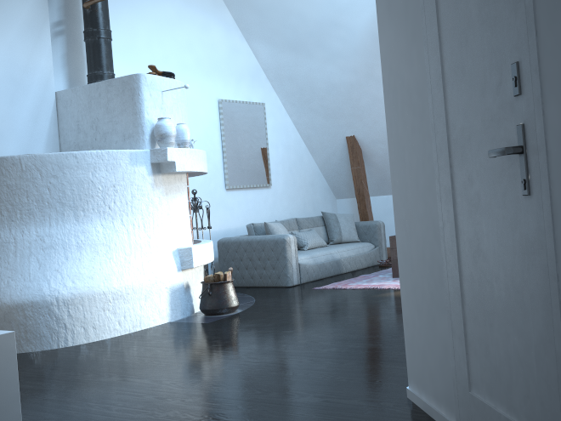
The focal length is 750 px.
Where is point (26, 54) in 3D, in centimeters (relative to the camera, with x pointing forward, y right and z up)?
(742, -248, 152)

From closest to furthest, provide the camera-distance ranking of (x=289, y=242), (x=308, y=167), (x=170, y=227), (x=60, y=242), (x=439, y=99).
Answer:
(x=439, y=99)
(x=60, y=242)
(x=170, y=227)
(x=289, y=242)
(x=308, y=167)

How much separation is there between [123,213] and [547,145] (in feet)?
16.8

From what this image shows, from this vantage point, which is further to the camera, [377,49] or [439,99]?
[377,49]

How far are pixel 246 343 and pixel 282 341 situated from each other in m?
0.27

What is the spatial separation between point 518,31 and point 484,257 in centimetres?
82

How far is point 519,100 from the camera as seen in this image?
223cm

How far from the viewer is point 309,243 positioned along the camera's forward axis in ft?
32.2

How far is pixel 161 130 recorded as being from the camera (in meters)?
6.95

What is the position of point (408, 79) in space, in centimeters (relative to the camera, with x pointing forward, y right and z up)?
(333, 57, 58)

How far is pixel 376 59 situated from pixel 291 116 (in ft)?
6.17

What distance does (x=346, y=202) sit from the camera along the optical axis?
39.4 feet

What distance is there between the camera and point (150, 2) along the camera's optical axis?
29.7 ft

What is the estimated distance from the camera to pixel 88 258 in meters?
6.41

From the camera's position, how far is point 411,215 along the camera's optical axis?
11.3 ft

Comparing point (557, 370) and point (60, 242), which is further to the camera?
point (60, 242)

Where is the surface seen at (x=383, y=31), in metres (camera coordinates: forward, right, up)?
(3.63, 0.50, 0.87)

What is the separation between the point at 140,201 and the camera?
6.88 metres

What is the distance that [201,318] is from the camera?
23.1 ft

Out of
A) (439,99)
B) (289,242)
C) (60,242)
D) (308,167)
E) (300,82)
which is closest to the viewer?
(439,99)

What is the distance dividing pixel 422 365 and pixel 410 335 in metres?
0.20

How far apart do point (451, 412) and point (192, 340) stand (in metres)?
3.07

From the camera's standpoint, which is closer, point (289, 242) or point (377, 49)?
point (289, 242)
